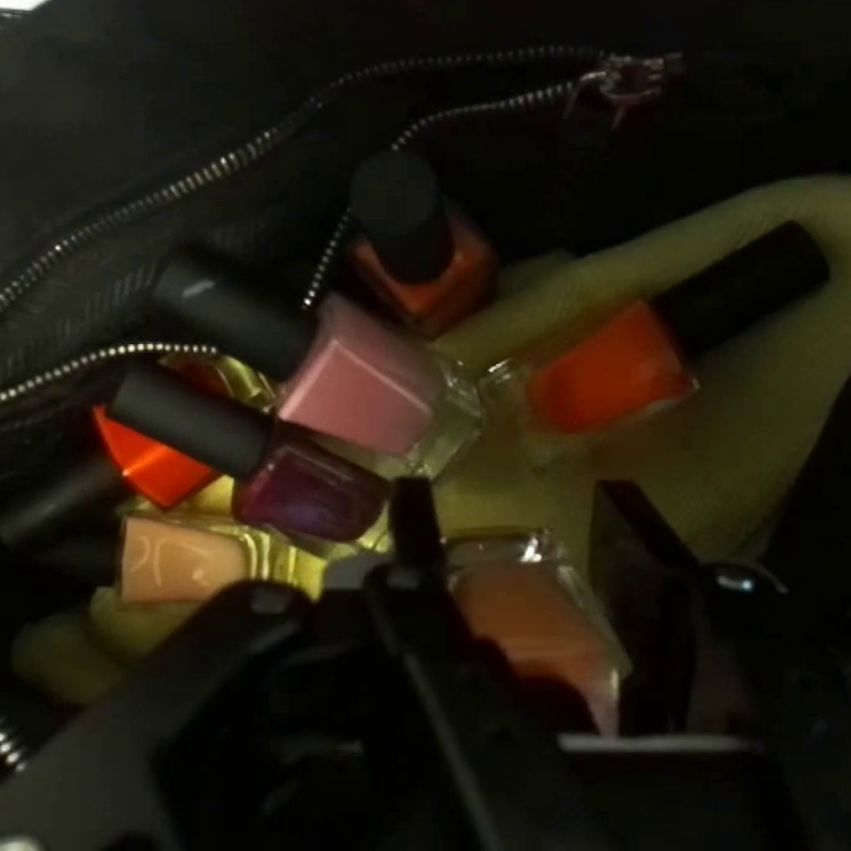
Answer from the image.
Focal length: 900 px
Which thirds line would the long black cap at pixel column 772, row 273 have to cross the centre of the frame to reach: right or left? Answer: left
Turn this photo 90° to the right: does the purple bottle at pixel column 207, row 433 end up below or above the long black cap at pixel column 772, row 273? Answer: above
